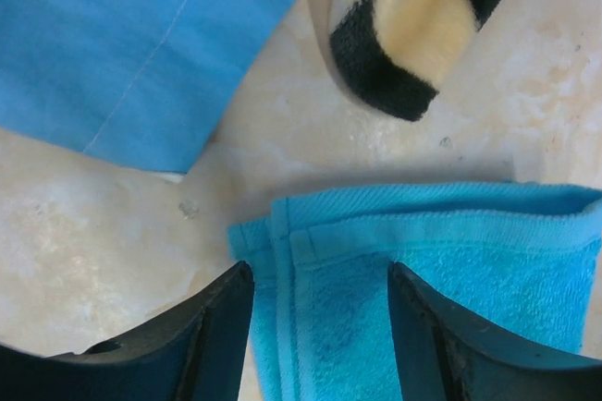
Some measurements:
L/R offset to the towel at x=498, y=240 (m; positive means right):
0.065
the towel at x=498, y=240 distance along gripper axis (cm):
0.6
